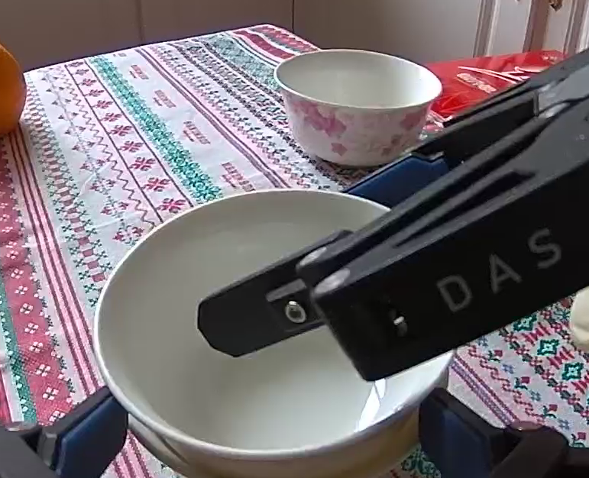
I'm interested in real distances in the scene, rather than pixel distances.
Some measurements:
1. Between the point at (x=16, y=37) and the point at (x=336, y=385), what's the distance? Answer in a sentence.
The estimated distance from the point at (x=336, y=385) to the point at (x=16, y=37) is 103.0 centimetres.
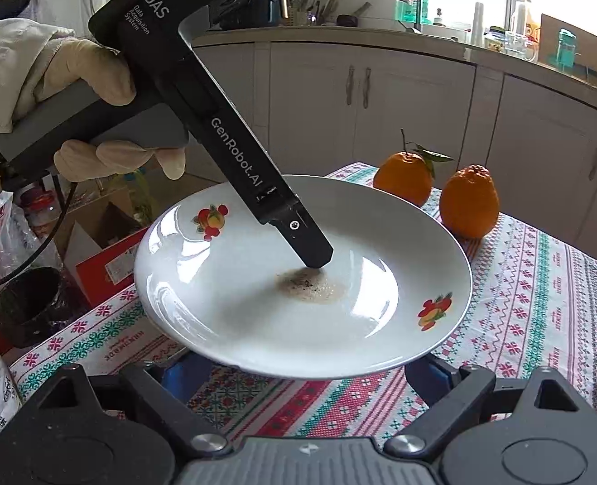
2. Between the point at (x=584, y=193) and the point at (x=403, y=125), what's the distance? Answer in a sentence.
The estimated distance from the point at (x=403, y=125) to the point at (x=584, y=193) is 62.8 centimetres.
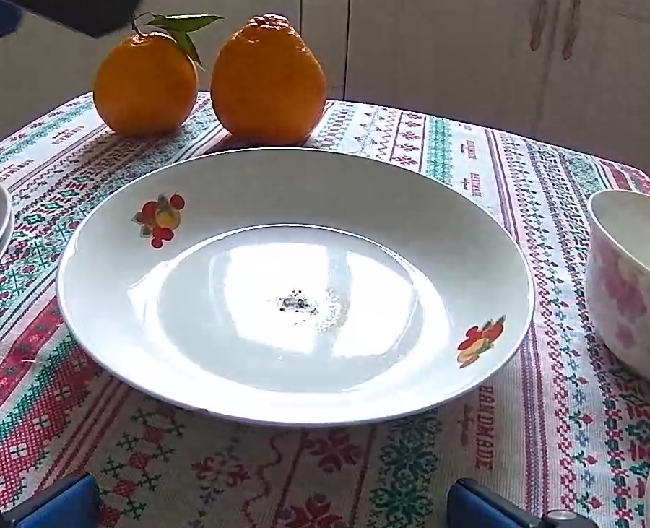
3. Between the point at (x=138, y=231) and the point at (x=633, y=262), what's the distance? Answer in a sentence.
The estimated distance from the point at (x=633, y=262) to the point at (x=138, y=231) is 20.4 centimetres.
